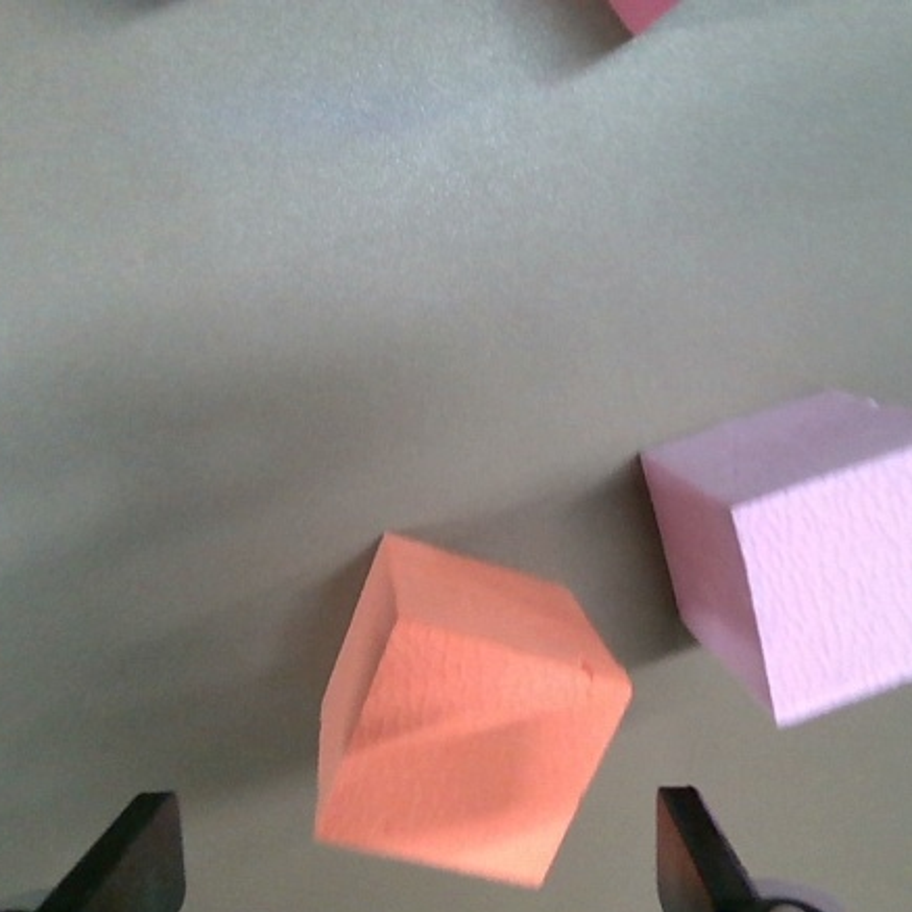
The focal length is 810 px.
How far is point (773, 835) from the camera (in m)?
0.285
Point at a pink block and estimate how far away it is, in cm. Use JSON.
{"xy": [829, 549], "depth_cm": 18.3}
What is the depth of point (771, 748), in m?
0.273
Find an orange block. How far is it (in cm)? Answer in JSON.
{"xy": [468, 716], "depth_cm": 18.2}
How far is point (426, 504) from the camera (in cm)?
23.0
